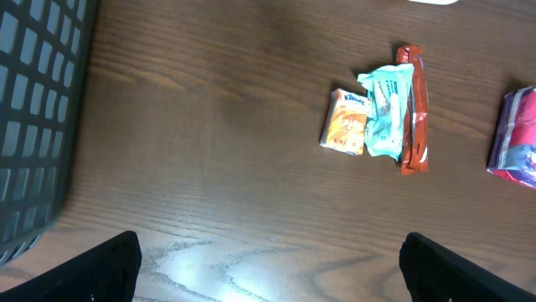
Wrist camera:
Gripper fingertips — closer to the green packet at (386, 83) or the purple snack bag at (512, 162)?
The green packet

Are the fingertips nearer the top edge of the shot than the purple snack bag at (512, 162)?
No

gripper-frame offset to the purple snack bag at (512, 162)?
Right 31.3 cm; down 9.3 cm; forward 23.5 cm

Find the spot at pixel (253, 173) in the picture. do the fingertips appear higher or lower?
Lower

